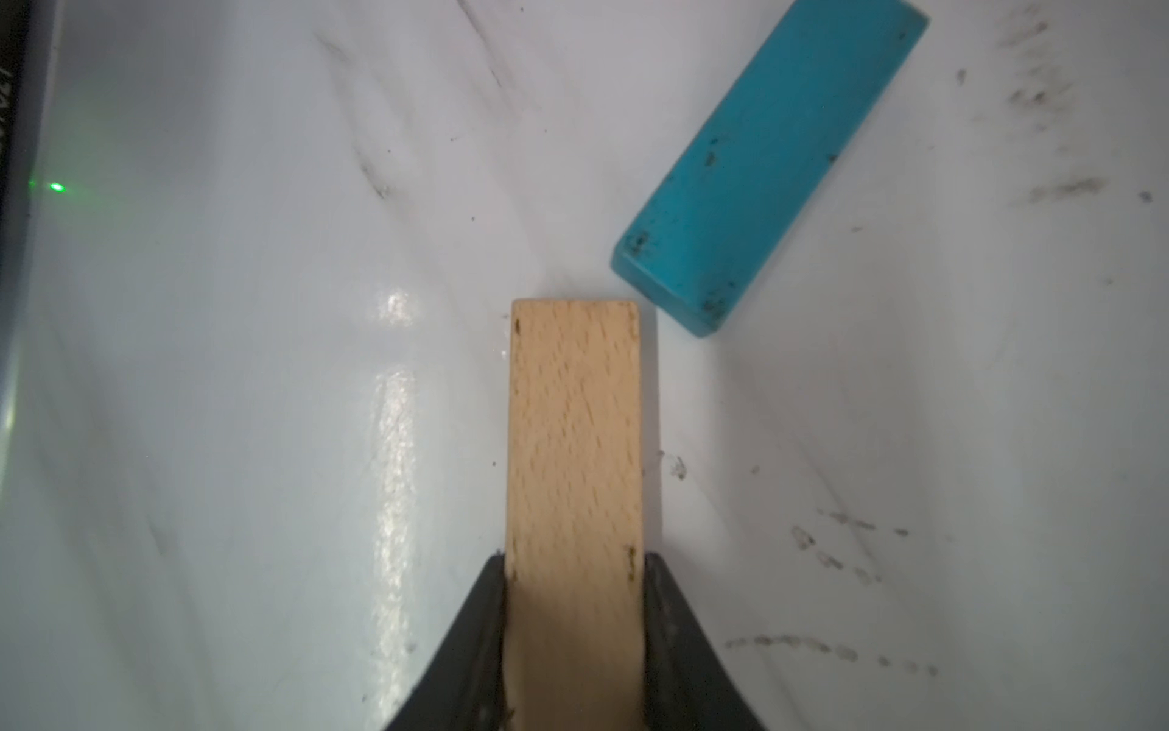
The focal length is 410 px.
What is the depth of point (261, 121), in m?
0.109
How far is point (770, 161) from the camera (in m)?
0.092
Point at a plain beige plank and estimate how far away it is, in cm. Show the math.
Location: (574, 635)
Endpoints: (507, 515), (642, 515)
Size in pixels = 642 − 507 = 135 px
Real size ≈ 2.7 cm
Distance = focal length × real size ÷ size in pixels = 410 × 2.7 ÷ 135 = 8.2 cm
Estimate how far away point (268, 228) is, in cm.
10.6
